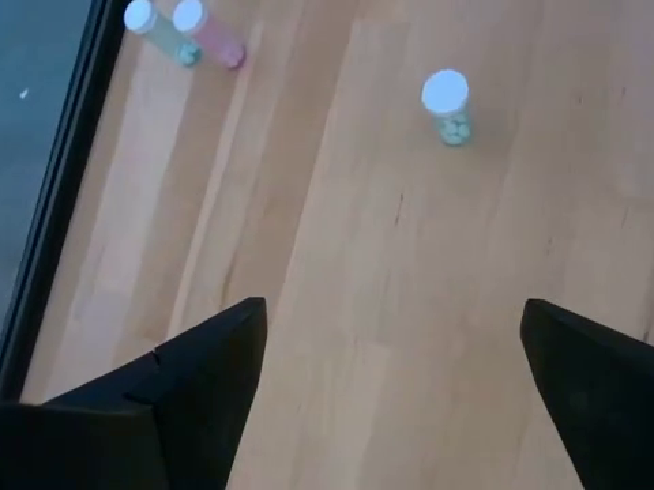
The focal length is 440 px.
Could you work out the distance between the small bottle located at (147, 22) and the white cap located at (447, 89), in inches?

9.7

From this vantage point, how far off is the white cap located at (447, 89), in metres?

0.255

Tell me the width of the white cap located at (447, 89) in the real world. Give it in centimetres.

2.6

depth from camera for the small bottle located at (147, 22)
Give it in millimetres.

341

